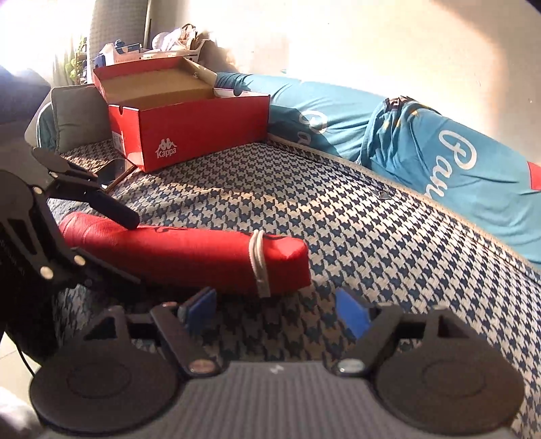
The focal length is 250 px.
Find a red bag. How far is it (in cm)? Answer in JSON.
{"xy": [239, 262], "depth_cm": 17.5}
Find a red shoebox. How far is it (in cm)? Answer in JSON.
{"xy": [168, 113], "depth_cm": 37.2}
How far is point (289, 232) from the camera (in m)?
0.29
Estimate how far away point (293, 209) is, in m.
0.33
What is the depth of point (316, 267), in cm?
24.3
